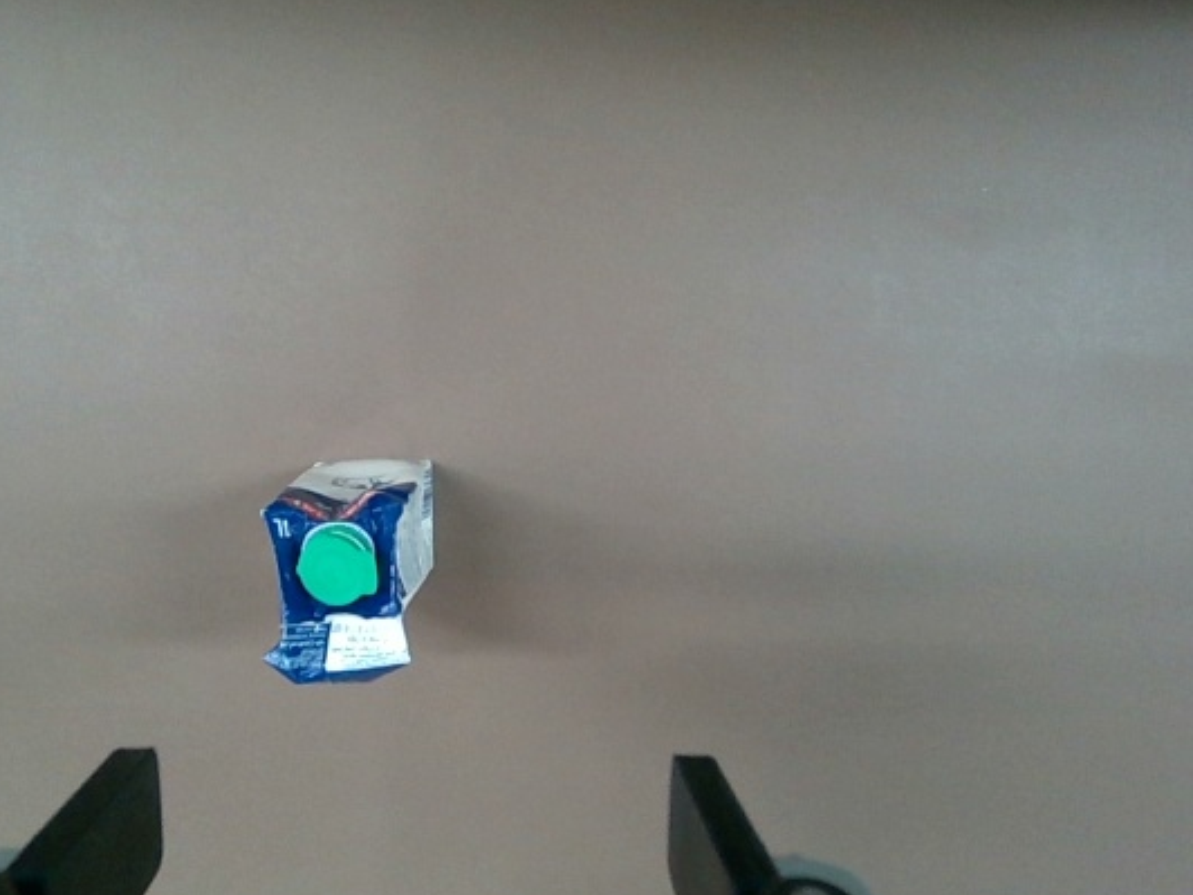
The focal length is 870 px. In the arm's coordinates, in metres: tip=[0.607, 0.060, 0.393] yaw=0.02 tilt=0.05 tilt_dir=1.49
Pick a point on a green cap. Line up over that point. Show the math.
Green cap: at (337, 575)
Going straight down, the gripper lands at: (456, 512)
Offset right in the image ≈ -0.047 m
Offset up in the image ≈ -0.001 m
Image right, in the arm's axes = (cos(yaw), sin(yaw)) = (cos(0.02), sin(0.02)) = (1.000, 0.020)
Image up, in the arm's axes = (-sin(yaw), cos(yaw)) = (-0.020, 1.000)
Move = offset right · image right + offset up · image up = -0.047 · (1.000, 0.020) + (-0.001) · (-0.020, 1.000) = (-0.047, -0.002) m
Target = tip + move = (0.607, 0.060) + (-0.047, -0.002) = (0.560, 0.058) m
Length of the move = √((-0.047)² + (-0.002)²) = 0.047 m
Lined up before moving (within 0.02 m)? 0.047 ≥ 0.02, so no
